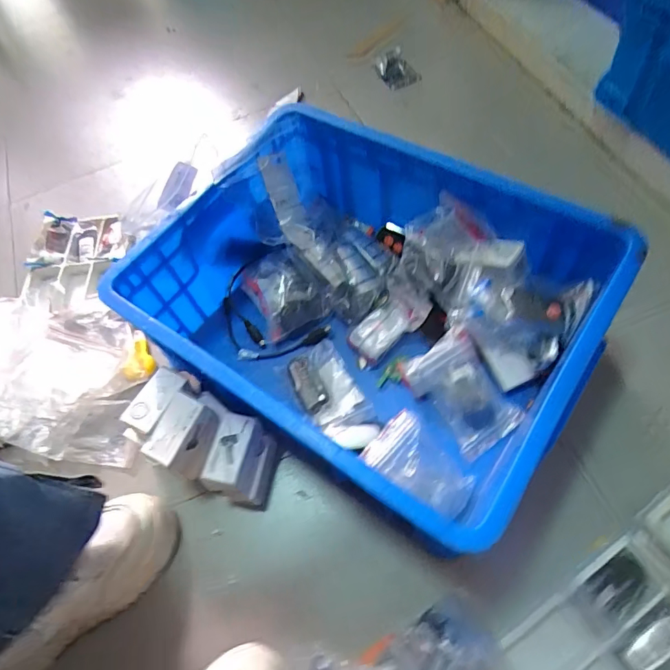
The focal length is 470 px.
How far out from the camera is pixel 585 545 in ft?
1.45

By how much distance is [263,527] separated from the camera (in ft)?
1.66

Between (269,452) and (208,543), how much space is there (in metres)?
0.11

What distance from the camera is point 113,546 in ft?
1.47

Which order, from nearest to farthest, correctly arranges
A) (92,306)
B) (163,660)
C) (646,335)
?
(163,660) → (646,335) → (92,306)

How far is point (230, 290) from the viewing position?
62.4 cm

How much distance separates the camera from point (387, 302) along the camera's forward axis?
1.835 ft

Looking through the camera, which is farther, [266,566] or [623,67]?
[623,67]

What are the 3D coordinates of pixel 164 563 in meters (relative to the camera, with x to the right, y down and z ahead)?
(-0.174, 0.234, 0.481)

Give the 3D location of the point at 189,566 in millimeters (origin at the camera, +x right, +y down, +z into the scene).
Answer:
(-152, 242, 491)

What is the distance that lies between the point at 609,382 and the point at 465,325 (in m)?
0.17

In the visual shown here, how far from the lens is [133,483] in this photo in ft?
1.77

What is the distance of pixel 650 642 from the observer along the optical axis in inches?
15.63

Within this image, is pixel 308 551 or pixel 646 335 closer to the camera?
pixel 308 551

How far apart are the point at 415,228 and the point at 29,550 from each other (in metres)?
0.50

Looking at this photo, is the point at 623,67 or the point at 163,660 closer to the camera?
the point at 163,660

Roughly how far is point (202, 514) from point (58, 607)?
0.483 ft

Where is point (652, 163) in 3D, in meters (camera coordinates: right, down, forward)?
(0.409, -0.221, 0.604)

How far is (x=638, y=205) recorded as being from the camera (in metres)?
0.62

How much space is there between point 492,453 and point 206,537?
1.034 ft

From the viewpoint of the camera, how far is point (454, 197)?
0.51m

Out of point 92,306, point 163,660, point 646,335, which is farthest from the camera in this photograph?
point 92,306

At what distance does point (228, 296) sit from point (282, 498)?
0.883ft
